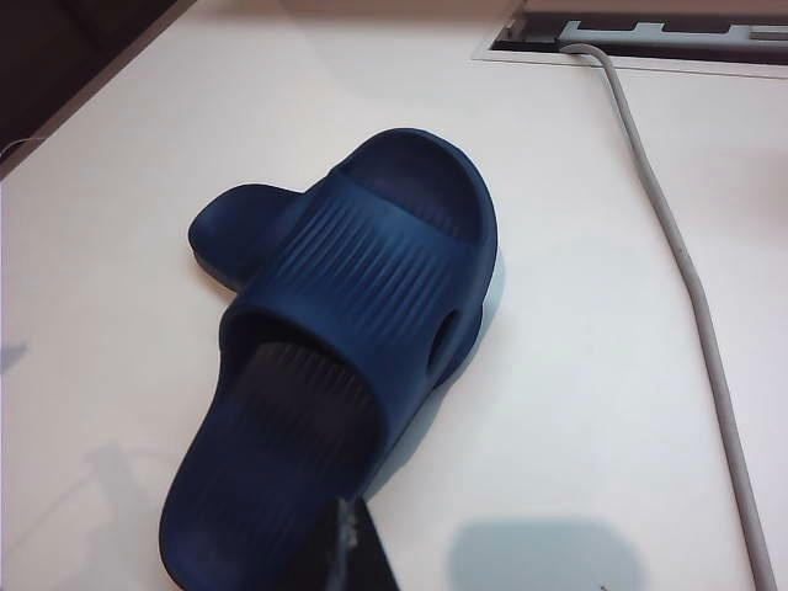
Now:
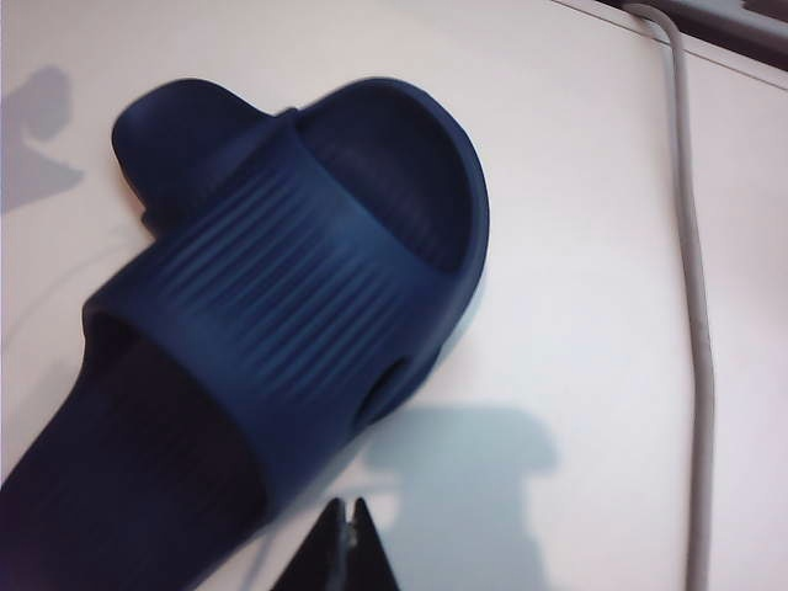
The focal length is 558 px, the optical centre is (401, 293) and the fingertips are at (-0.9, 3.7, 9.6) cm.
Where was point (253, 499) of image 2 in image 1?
[370, 436]
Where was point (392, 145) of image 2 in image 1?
[409, 169]
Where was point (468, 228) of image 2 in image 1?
[478, 209]
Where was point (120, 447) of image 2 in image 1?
[259, 432]
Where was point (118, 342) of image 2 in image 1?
[243, 353]
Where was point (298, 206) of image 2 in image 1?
[357, 216]
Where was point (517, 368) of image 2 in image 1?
[545, 325]
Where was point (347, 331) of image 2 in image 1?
[410, 292]
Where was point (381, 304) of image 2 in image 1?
[429, 270]
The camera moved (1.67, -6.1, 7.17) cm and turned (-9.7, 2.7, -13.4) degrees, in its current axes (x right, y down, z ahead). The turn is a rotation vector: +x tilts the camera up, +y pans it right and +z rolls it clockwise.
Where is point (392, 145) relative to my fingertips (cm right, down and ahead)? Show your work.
Same point in image 1: (409, 169)
Lens distortion: small
Corrected for the turn = (409, 169) rotated by (9.7, -2.7, 13.4) degrees = (424, 68)
Shift in y = 68 − 145 = -77 px
Pixels from centre = 68 − 293 = -225 px
Depth = (focal length × move down − pixels from centre × move ahead) / shift = (558 × (-6.1) − (-225) × 7.17) / (-77) = (-3403.8 − (-1613.25)) / (-77) = -1790.55 / (-77) = 23.3 cm
Right of the camera = (x − centre x) × depth / focal length = (392 − 401) × 23.3 / 558 = -0.4 cm
Down from the camera = (y − centre y) × depth / focal length = (145 − 293) × 23.3 / 558 = -6.2 cm
From the fingertips = (right, down, depth) − fingertips = (-0.4, -6.2, 23.3) − (-0.9, 3.7, 9.6) = (0.5, -9.9, 13.7) cm
Between the fingers? no
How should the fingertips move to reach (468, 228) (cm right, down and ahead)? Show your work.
Same point in image 1: (478, 209)
Lens distortion: small
Corrected for the turn = (478, 209) rotated by (9.7, -2.7, 13.4) degrees = (483, 129)
Shift in y = 129 − 228 = -99 px
Pixels from centre = 129 − 293 = -164 px
Depth = (focal length × move down − pixels from centre × move ahead) / shift = (558 × (-6.1) − (-164) × 7.17) / (-99) = (-3403.8 − (-1175.88)) / (-99) = -2227.92 / (-99) = 22.5 cm
Right of the camera = (x − centre x) × depth / focal length = (468 − 401) × 22.5 / 558 = 2.7 cm
Down from the camera = (y − centre y) × depth / focal length = (228 − 293) × 22.5 / 558 = -2.6 cm
From the fingertips = (right, down, depth) − fingertips = (2.7, -2.6, 22.5) − (-0.9, 3.7, 9.6) = (3.6, -6.3, 12.9) cm
Between the fingers? no
